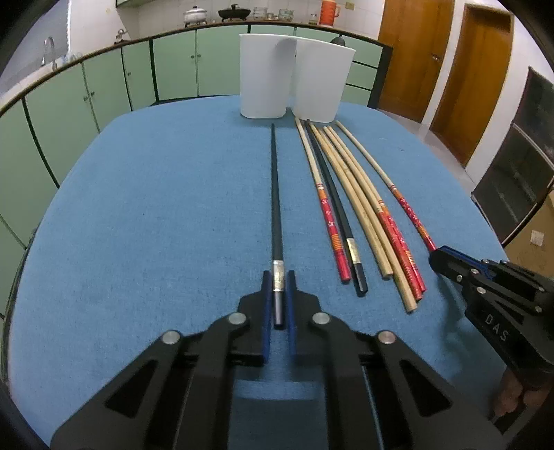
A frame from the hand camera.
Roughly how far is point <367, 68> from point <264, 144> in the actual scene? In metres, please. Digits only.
1.818
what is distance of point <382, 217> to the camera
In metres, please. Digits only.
0.158
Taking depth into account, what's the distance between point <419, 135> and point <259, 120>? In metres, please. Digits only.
2.254
